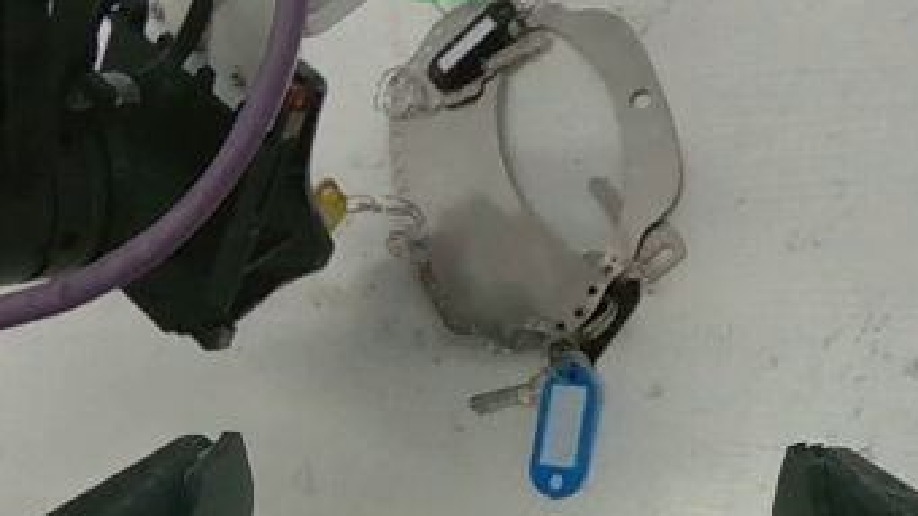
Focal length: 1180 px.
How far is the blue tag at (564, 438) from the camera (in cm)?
43.5
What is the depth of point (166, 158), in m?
0.34
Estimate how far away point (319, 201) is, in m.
0.47
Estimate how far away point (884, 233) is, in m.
0.41
